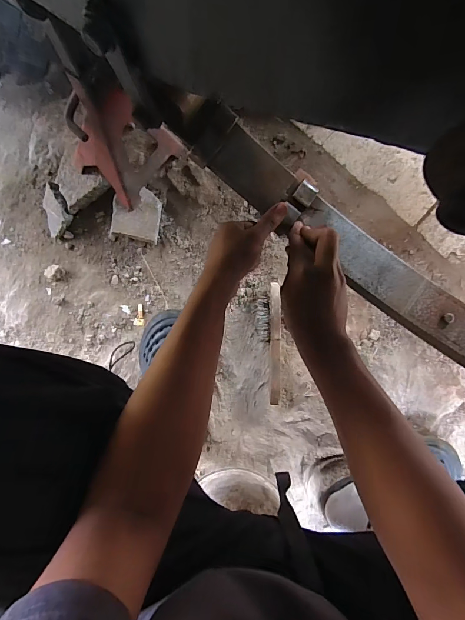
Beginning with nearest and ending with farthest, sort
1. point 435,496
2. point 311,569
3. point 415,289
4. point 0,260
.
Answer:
point 435,496 < point 311,569 < point 415,289 < point 0,260

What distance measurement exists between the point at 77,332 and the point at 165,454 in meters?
0.513

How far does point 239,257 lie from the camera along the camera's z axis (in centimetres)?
38.9

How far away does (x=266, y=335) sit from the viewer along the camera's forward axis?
666mm

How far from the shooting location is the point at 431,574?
26.1 cm

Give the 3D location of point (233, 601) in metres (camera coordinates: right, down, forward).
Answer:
(0.001, 0.250, 0.285)

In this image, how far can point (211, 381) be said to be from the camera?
0.361 metres

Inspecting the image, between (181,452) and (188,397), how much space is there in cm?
5.0

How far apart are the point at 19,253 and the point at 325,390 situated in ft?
2.407

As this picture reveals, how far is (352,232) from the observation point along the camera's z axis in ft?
1.489

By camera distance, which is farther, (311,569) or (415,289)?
(415,289)

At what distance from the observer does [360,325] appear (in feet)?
2.228

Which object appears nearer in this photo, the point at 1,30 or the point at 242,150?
the point at 242,150

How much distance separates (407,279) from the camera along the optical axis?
453 millimetres

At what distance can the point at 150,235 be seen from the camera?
2.290ft

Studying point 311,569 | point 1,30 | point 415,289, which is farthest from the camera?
point 1,30

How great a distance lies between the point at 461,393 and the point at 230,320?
1.555 ft

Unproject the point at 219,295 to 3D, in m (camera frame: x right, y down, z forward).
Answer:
(-0.015, -0.016, 0.371)

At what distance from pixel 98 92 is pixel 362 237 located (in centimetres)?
44.2

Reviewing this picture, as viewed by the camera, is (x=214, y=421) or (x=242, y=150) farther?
(x=214, y=421)

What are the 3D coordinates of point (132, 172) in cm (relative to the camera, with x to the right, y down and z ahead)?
(-19.5, -26.9, 65.0)

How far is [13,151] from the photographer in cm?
78.6

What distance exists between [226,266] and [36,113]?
732 millimetres
